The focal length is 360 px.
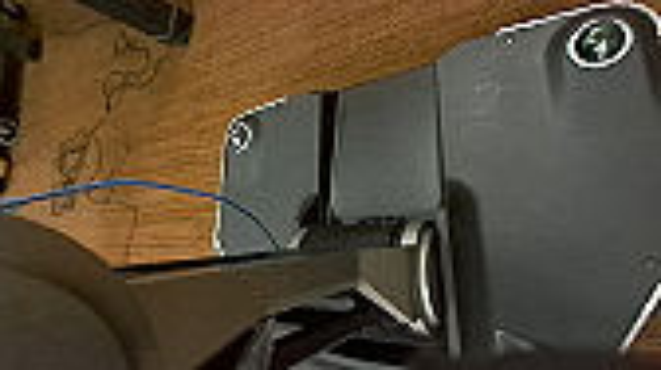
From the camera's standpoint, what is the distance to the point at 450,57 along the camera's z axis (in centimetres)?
48.0

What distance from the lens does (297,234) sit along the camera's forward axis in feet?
1.476

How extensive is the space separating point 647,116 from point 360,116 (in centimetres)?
36.1

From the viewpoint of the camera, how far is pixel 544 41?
1.381ft

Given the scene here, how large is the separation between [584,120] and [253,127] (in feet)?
1.631

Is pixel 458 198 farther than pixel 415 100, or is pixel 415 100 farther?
pixel 415 100

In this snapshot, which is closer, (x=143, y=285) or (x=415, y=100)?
(x=143, y=285)

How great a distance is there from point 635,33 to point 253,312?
1.520ft

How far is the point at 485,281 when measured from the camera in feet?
1.295

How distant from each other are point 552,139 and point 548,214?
0.280 feet

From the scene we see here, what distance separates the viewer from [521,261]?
0.388 m

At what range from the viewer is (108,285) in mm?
103

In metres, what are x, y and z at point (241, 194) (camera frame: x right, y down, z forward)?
(-0.160, 0.019, 0.646)

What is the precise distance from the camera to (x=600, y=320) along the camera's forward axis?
0.350 metres

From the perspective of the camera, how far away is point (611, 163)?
1.220 feet

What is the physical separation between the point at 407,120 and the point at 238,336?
0.435m

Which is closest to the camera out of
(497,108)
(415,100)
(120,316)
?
(120,316)

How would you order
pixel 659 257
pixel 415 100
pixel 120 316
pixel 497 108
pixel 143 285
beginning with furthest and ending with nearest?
1. pixel 415 100
2. pixel 497 108
3. pixel 659 257
4. pixel 143 285
5. pixel 120 316

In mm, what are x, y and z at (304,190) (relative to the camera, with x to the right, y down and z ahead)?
(-40, 10, 567)

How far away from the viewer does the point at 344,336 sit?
0.927ft

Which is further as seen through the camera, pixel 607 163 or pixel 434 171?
pixel 434 171

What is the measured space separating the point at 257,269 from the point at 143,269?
6.0 cm

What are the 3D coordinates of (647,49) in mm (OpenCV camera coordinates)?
(326, -140, 365)
